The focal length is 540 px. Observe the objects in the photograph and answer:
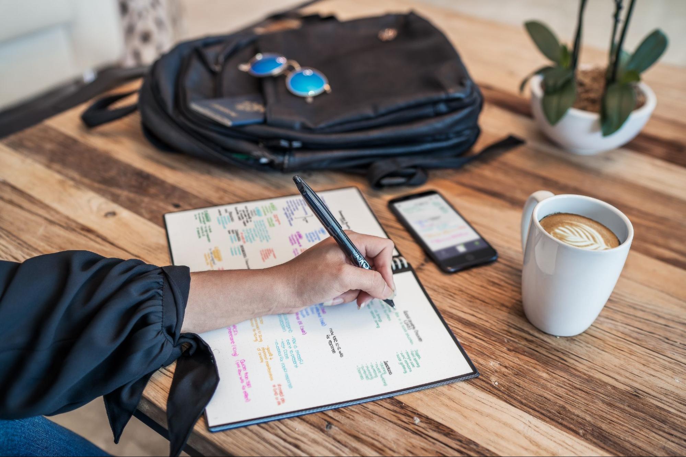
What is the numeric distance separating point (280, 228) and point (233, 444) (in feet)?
1.07

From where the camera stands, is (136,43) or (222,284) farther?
(136,43)

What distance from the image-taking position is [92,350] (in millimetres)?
516

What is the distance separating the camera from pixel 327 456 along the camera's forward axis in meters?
0.50

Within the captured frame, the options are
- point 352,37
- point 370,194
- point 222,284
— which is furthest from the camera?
point 352,37

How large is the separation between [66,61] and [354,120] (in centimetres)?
174

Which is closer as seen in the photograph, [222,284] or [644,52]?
[222,284]

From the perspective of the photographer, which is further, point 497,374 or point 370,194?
point 370,194

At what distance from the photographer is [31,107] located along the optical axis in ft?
7.10

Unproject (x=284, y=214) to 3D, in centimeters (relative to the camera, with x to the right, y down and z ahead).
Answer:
(-8, -2, 79)

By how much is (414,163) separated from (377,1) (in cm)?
81

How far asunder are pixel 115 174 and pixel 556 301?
2.21 feet

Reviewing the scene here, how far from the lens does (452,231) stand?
0.76m

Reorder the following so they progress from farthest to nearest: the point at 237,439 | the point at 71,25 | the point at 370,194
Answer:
the point at 71,25 → the point at 370,194 → the point at 237,439

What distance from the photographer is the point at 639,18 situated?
10.4 ft

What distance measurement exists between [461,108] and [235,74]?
401 mm

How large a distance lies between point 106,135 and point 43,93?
157 centimetres

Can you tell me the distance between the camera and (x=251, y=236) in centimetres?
74

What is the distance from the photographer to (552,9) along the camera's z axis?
3.38 m

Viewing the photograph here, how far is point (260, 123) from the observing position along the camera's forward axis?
2.80 feet

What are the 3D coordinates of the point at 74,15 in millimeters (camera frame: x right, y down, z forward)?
(-1009, -802, 2033)

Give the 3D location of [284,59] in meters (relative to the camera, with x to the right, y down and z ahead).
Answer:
(-0.10, -0.30, 0.96)

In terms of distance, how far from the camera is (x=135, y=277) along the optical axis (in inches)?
22.7
